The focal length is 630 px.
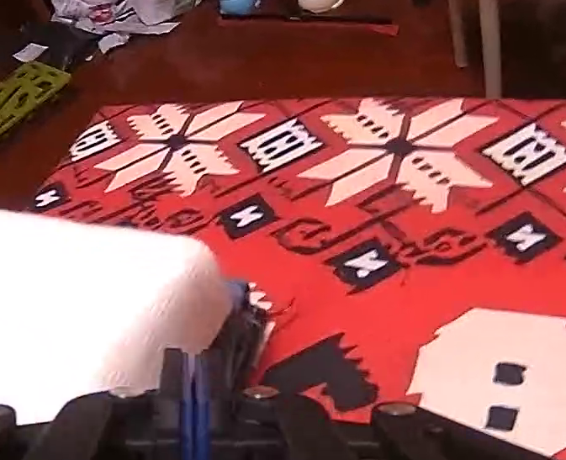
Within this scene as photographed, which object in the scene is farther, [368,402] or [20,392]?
[368,402]

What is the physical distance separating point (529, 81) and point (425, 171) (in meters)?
0.970

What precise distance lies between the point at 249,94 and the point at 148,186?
1.048 m

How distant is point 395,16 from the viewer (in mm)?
1407

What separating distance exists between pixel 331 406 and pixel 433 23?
4.248 ft

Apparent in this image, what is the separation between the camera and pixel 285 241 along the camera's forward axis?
0.898 ft

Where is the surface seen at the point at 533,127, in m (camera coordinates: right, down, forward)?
(0.124, -0.049, 0.286)

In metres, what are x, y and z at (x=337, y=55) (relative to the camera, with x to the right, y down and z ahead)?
(0.128, -0.388, 1.357)

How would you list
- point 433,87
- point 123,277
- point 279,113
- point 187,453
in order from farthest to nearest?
point 433,87 > point 279,113 > point 123,277 > point 187,453

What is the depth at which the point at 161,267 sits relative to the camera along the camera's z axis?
0.176 meters

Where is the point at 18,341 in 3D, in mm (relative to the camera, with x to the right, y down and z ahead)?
(-74, 32, 163)

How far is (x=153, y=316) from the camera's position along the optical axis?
165 millimetres

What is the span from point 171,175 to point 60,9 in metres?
1.768

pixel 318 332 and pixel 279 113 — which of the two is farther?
pixel 279 113

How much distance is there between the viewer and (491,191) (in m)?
0.264

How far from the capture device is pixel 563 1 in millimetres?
1283

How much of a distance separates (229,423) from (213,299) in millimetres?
92

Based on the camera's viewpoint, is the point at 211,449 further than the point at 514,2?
No

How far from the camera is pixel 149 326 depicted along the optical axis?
163 mm

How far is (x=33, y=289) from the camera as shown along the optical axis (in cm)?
17.6

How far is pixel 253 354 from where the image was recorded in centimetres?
22.6

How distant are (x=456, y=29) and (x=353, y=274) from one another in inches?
40.49

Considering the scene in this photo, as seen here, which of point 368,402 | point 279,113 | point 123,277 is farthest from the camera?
point 279,113
